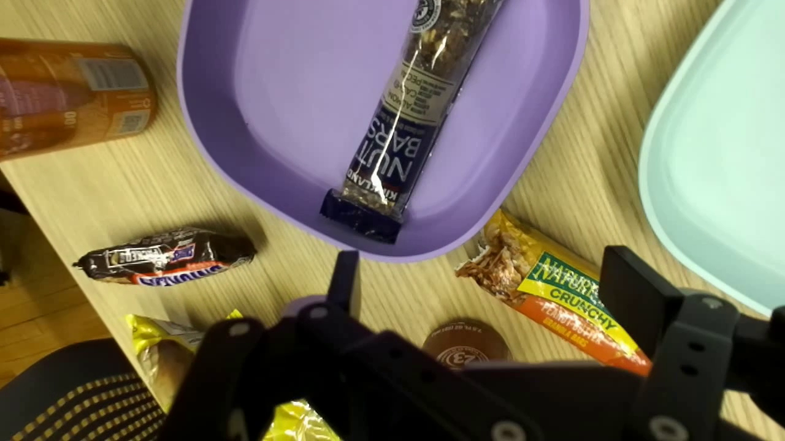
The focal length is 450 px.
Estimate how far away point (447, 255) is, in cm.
26.4
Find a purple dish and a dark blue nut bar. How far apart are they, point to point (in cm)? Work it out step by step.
Purple dish: pixel (294, 92), depth ≈ 25.3 cm
Dark blue nut bar: pixel (405, 123), depth ≈ 21.7 cm
Difference in the image plane ≈ 6.7 cm
Depth difference = 25.3 - 21.7 = 3.6 cm
Straight-line distance = √(difference in the image plane² + depth difference²) = √(6.7² + 3.6²) = 7.6 cm
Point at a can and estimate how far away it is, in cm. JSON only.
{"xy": [468, 343], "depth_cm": 24.7}
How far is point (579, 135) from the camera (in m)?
0.226
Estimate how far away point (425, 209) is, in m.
0.255
